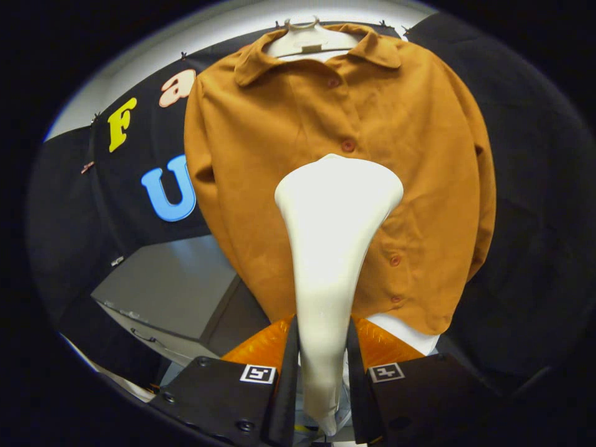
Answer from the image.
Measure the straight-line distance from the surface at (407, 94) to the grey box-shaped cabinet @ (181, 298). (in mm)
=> 461
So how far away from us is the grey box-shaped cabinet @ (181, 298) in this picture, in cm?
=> 26.4
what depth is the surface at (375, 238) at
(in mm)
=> 251
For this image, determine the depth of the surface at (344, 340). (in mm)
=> 105
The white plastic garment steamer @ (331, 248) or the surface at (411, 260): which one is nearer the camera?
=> white plastic garment steamer @ (331, 248)
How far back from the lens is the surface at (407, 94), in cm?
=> 17.7
